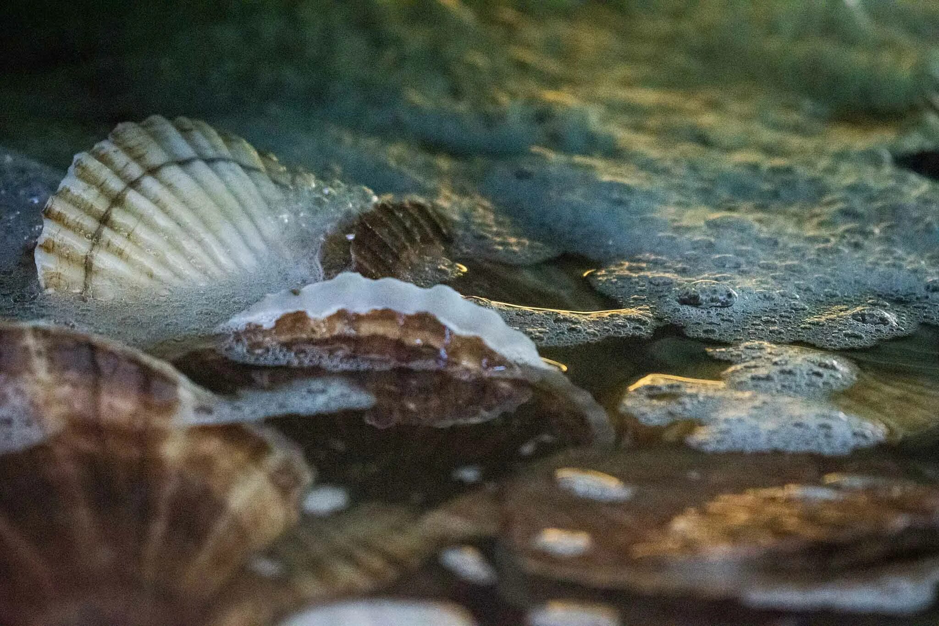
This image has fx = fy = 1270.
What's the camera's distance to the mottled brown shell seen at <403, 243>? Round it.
Approximately 23 cm.
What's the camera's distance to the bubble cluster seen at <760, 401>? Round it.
Approximately 19 cm.
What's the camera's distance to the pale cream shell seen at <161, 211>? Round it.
Approximately 21 cm.
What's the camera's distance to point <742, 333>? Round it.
Approximately 21 cm.
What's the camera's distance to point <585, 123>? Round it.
Approximately 31 cm.
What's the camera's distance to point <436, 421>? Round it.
Approximately 18 cm.
